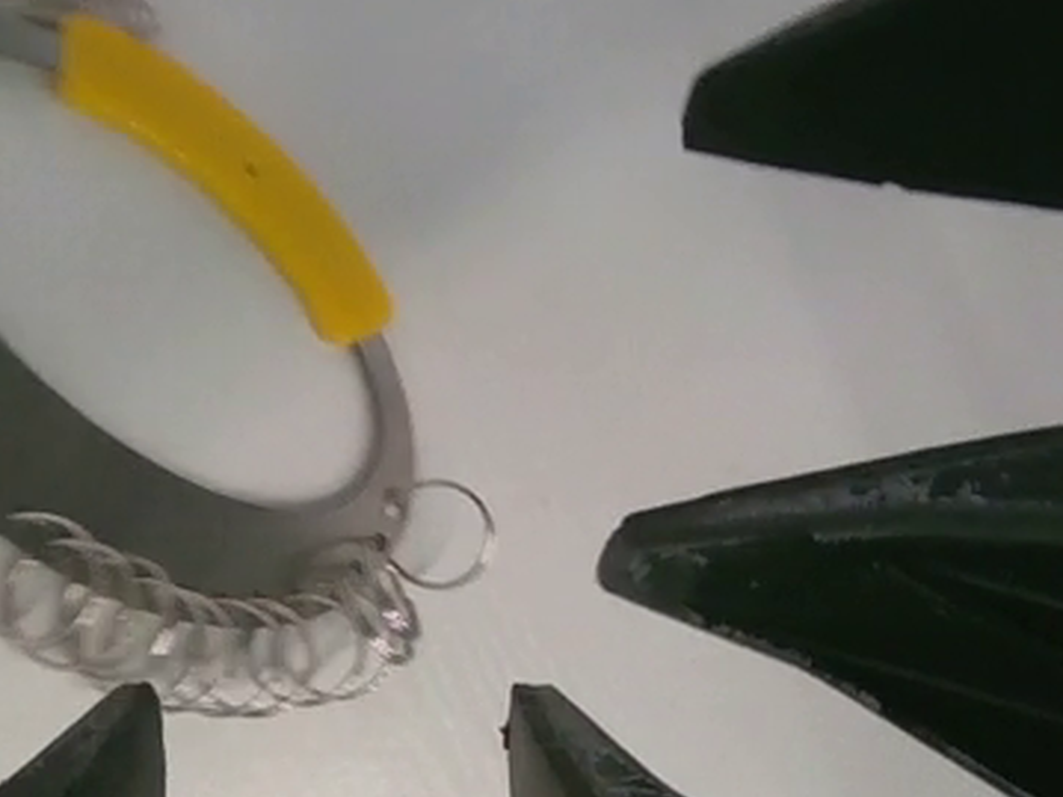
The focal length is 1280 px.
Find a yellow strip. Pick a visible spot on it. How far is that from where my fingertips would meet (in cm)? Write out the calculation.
Where the fingertips would meet: at (332, 719), depth: about 14.9 cm
Yellow strip: at (125, 84), depth: about 22.9 cm
Forward = object depth - fingertip depth = 22.9 - 14.9 = 8.0 cm
Right of the fingertips: about -3.8 cm
Down from the fingertips: about -10.4 cm
Total distance = sqrt(forward^2 + right^2 + down^2) = sqrt(8.0^2 + (-3.8)^2 + (-10.4)^2) = 13.7 cm
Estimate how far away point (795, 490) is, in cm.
14.2
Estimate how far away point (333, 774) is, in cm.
24.9
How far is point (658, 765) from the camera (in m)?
0.298
